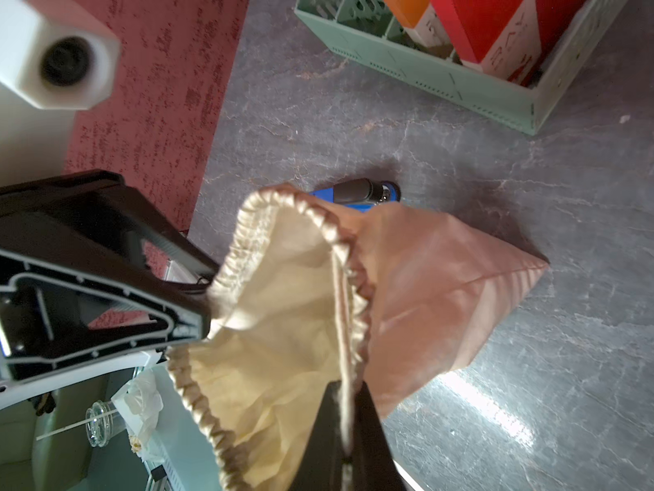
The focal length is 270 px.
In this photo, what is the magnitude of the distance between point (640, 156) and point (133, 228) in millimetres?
392

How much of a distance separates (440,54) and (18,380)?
377 millimetres

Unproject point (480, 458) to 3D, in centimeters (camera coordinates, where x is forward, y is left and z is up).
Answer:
(30.0, -17.2, -22.1)

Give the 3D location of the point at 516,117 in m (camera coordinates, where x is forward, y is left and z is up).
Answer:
(0.258, -0.187, 0.118)

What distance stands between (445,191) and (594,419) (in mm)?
252

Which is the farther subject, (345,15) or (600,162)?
(345,15)

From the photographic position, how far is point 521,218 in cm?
28.0

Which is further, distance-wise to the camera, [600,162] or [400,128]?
[400,128]

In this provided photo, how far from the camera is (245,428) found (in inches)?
4.94

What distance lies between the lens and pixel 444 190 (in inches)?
12.96

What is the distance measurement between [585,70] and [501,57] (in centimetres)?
10.3

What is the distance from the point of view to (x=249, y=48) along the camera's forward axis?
571 mm

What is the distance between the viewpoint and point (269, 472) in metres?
0.12

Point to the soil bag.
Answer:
(423, 289)

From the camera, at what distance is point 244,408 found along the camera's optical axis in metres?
0.13

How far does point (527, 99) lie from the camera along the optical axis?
215 mm

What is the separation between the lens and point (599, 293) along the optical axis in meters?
0.24

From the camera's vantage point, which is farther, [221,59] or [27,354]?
[221,59]
